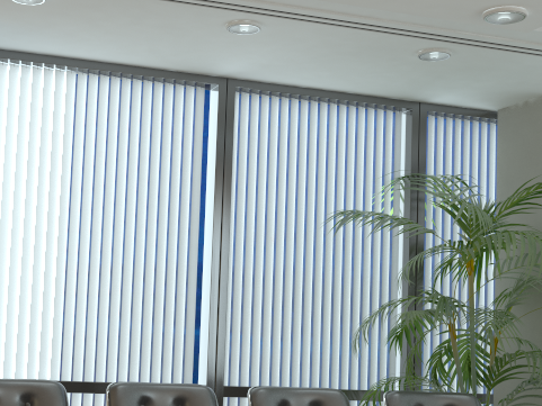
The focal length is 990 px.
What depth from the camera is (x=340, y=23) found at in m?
6.04

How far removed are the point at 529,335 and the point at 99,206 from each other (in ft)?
10.9

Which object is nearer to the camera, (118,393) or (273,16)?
(118,393)

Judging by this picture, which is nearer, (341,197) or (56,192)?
(56,192)

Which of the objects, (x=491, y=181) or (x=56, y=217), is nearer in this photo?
(x=56, y=217)

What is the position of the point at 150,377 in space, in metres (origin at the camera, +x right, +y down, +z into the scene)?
(-0.86, 1.25, 7.05)

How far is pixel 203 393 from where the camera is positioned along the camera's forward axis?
18.3 feet

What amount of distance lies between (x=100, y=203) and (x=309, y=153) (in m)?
1.69

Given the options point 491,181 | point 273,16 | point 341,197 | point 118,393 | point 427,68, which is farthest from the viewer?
point 491,181

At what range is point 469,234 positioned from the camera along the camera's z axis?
23.2 ft

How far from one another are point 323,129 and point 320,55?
1.09 metres

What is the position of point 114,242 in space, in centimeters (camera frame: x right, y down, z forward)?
(-111, 28, 700)

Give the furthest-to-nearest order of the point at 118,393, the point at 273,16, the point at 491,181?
the point at 491,181 > the point at 273,16 > the point at 118,393

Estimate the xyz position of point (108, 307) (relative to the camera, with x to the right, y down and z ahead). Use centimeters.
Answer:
(-115, 75, 698)

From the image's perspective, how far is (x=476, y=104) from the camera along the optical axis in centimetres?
805

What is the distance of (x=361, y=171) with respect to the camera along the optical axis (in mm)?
7876

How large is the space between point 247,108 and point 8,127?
182 cm

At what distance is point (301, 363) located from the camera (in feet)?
24.7

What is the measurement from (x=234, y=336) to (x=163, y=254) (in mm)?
807

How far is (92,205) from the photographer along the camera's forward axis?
7.02 metres

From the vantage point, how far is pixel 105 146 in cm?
708

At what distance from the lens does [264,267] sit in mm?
7500

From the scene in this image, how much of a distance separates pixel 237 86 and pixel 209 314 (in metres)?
1.70
